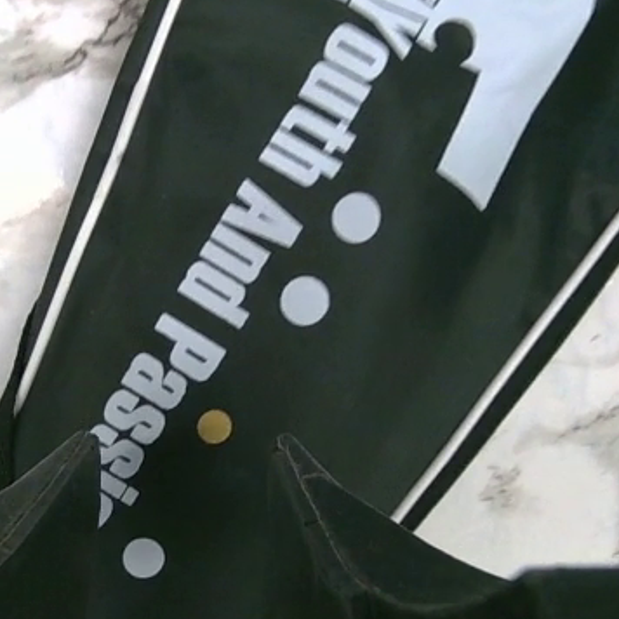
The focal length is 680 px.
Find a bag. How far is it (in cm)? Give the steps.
Position in the image: (385, 153)
Edge pixels: (108, 111), (500, 417)
Apparent size = √((500 - 108)² + (417 - 111)²) = 497 px
Real size ≈ 14.3 cm
Distance from the camera = focal length · real size / apparent size = 680 · 14.3 / 497 = 19.6 cm
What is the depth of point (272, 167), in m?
0.181
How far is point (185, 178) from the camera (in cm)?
18.0
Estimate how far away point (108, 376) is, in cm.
18.2
